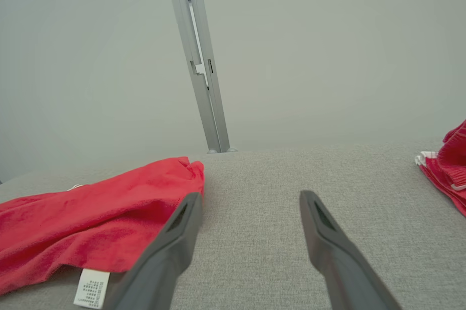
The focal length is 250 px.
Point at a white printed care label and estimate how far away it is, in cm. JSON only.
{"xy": [93, 280], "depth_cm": 21.9}
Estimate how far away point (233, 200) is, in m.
0.310
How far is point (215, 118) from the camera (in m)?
0.746
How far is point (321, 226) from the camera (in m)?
0.086
